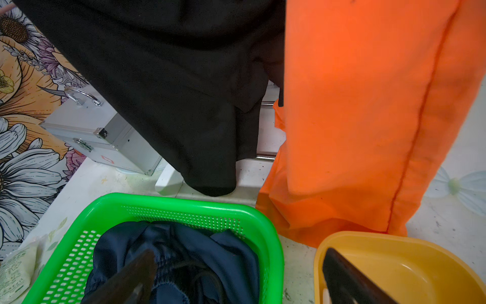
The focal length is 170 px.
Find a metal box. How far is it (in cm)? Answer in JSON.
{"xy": [85, 122], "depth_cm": 37.0}
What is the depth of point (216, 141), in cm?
26.5
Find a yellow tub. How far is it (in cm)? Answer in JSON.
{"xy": [412, 268], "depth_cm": 23.2}
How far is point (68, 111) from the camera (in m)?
0.421
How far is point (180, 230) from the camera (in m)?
0.290
